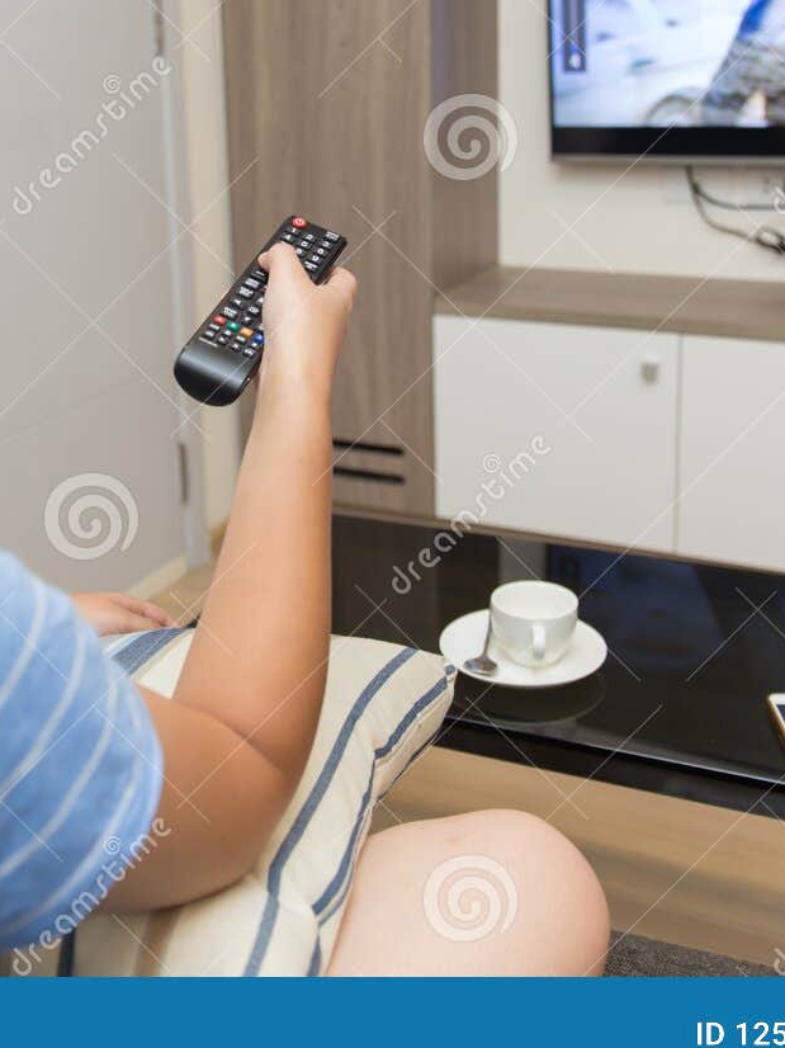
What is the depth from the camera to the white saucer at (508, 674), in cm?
143.9
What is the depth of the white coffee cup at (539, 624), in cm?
141.4
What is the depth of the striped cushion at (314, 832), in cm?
79.9
